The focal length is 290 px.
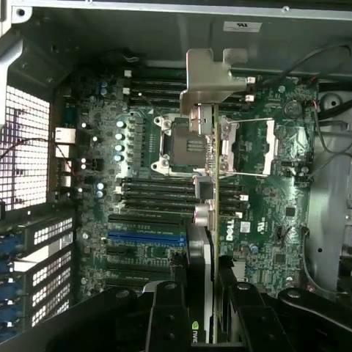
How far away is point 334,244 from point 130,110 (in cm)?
30.7

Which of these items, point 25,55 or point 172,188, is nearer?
point 25,55

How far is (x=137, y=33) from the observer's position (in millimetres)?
262

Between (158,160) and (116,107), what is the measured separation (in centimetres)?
8.4

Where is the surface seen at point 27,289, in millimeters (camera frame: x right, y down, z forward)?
(-137, 104, 266)

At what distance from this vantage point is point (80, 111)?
362mm

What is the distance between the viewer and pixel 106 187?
36.3 centimetres

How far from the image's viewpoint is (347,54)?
0.873 feet

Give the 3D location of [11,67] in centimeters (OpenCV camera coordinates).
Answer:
(-13.0, -8.6, 23.2)

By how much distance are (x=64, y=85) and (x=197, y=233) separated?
0.270 m

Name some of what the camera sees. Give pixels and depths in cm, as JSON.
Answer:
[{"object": "CPU socket", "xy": [175, 142], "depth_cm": 35.2}]

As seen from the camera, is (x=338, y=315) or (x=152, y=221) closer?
(x=338, y=315)

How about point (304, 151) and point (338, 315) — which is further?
point (304, 151)

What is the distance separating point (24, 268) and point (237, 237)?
0.231m

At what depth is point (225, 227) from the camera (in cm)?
35.3

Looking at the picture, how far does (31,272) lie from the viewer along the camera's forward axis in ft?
0.887

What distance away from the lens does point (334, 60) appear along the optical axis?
286 mm

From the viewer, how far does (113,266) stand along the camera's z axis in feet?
1.197
